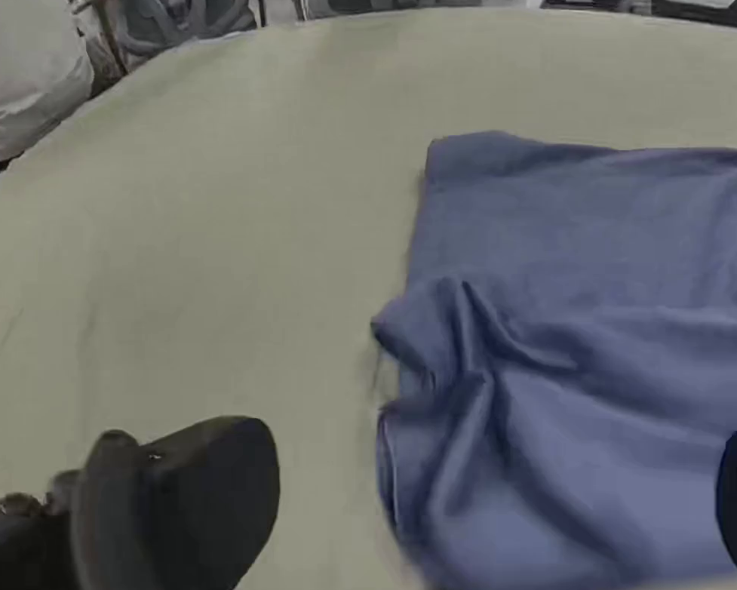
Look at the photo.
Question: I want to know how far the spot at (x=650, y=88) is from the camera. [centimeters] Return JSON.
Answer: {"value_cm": 36}

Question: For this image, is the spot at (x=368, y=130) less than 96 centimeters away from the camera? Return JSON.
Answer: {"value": true}

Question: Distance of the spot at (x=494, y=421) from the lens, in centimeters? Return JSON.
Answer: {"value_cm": 17}

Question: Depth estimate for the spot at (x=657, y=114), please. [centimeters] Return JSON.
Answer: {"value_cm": 32}

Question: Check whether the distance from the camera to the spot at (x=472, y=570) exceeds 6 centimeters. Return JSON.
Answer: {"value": true}

